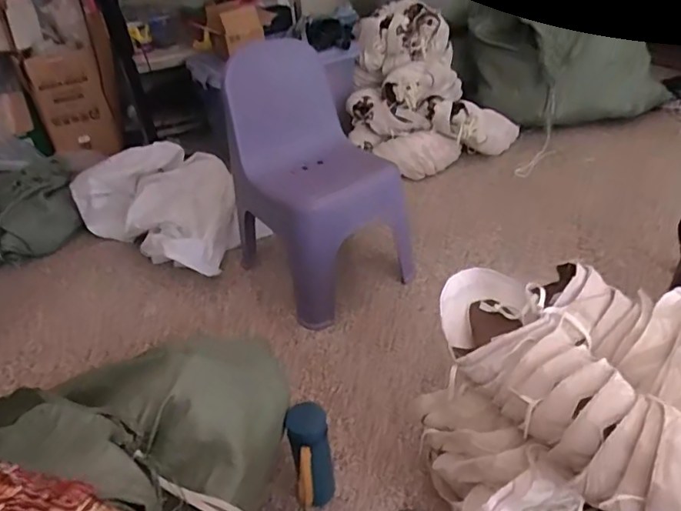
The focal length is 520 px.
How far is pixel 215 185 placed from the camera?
4.896 ft

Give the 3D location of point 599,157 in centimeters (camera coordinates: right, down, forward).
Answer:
(88.6, -33.5, 179.1)

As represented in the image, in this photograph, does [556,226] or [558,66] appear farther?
[558,66]

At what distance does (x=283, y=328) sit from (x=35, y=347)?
21.93 inches

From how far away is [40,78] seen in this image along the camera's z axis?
152.0 centimetres

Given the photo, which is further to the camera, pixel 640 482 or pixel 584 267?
pixel 584 267

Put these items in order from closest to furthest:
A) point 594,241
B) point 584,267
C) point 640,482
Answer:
point 640,482 < point 584,267 < point 594,241

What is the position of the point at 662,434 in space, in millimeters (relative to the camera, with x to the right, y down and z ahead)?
(356, 197, 578)

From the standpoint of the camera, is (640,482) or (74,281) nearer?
(640,482)

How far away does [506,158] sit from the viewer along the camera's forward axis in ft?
6.020

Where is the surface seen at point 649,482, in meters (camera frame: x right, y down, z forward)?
(0.336, 0.247, 0.569)

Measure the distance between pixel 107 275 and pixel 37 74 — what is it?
654mm

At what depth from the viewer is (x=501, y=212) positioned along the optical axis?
157.3 centimetres

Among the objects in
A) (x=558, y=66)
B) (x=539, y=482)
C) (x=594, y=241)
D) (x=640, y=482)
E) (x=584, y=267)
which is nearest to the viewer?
(x=640, y=482)

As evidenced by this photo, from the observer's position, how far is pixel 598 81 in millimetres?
1852

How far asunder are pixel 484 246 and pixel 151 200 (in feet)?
3.104

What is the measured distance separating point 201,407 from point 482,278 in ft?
1.570

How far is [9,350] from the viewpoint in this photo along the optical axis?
1.151 metres

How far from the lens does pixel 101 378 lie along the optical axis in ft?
2.653

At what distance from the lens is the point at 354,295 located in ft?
4.324

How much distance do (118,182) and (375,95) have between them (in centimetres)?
88.6

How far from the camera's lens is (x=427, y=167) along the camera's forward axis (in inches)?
67.89

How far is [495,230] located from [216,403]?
1036 millimetres
